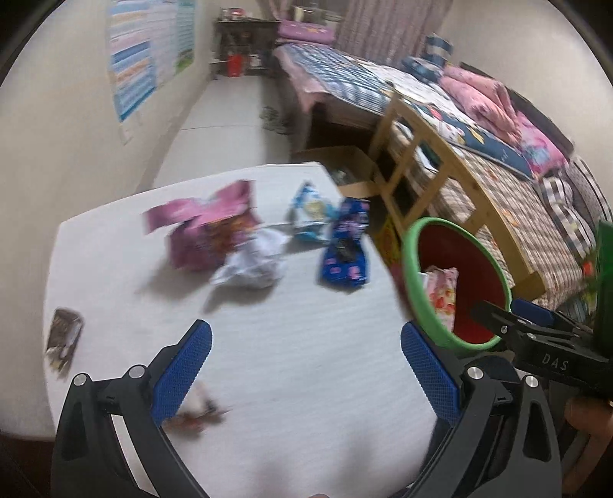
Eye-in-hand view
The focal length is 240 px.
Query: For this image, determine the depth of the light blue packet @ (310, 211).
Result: 12.4 inches.
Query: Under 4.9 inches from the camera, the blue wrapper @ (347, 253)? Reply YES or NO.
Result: NO.
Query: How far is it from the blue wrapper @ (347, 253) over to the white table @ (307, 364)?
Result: 5.7 inches.
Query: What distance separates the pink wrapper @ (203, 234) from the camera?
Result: 8.5 inches.
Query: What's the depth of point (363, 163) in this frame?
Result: 34.0 inches.
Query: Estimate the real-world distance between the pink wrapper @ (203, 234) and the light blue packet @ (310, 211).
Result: 6.0 inches.
